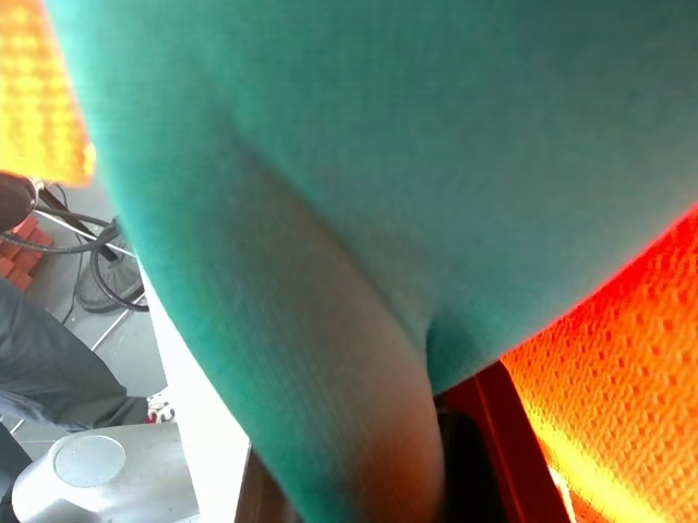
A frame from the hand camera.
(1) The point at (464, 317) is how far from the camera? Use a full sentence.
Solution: From the lens, the point at (464, 317) is about 6.3 cm away.
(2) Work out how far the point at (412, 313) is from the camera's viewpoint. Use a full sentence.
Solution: The point at (412, 313) appears at a camera distance of 6.1 cm.
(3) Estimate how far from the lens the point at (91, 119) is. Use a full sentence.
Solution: From where the picture was taken, the point at (91, 119) is about 5.4 cm away.
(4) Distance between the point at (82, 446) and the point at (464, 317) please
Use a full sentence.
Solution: The point at (464, 317) lies at a distance from the point at (82, 446) of about 37.9 cm.
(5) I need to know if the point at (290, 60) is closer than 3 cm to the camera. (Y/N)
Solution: N
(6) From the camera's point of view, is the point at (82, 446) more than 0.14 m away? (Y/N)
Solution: Y
